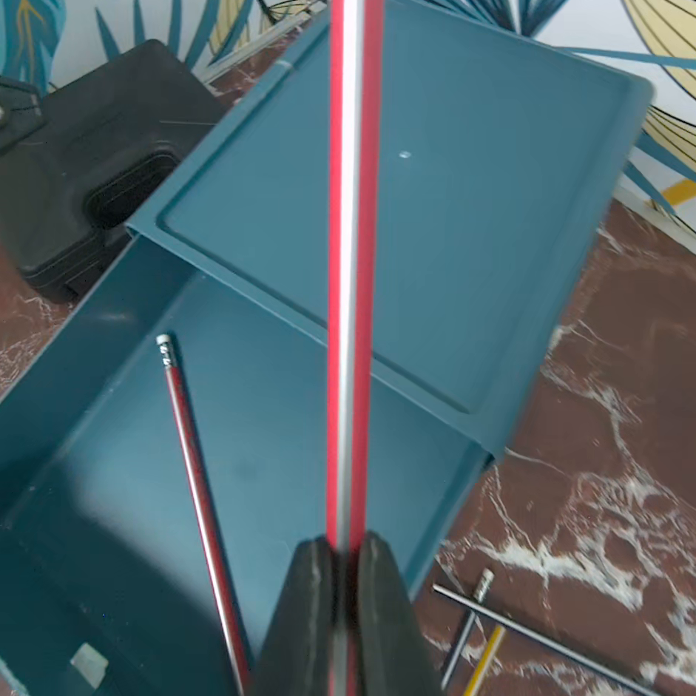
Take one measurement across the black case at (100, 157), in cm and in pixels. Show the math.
Real size: about 23.8 cm
Edge pixels: (9, 254), (186, 68)
Size in the image = sqrt((186 - 9)^2 + (254 - 68)^2) = 257 px
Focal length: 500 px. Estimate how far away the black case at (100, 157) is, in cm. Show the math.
Distance from the camera = focal length * real size / size in the image = 500 * 23.8 / 257 = 46.3 cm
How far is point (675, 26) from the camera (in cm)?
40.5
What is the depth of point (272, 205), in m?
0.23
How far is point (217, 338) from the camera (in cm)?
27.9
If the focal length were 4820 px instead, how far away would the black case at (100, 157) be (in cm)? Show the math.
Distance from the camera = focal length * real size / size in the image = 4820 * 23.8 / 257 = 446.4 cm
